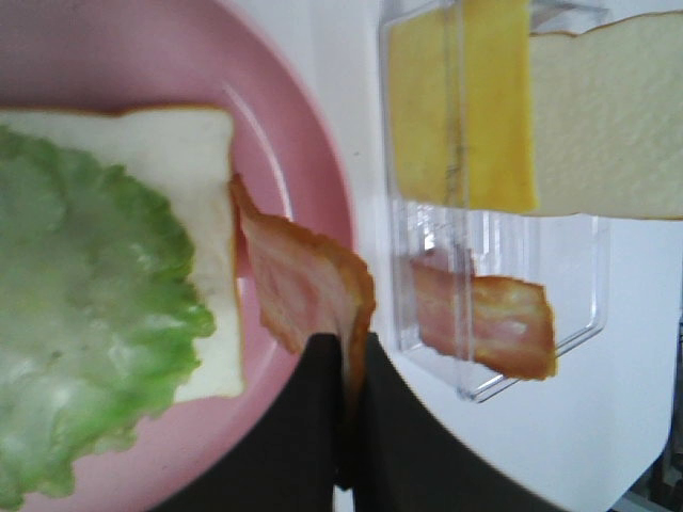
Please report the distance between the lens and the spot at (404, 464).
About 6.9 cm from the camera.
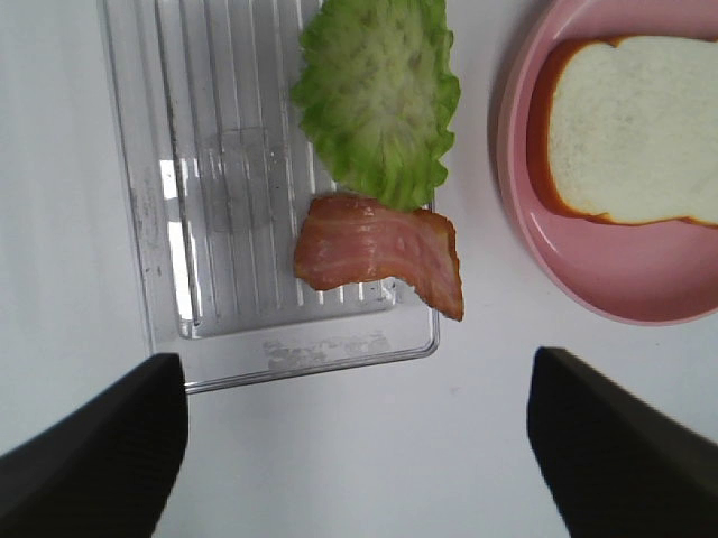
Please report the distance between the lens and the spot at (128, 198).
About 27.2 cm from the camera.
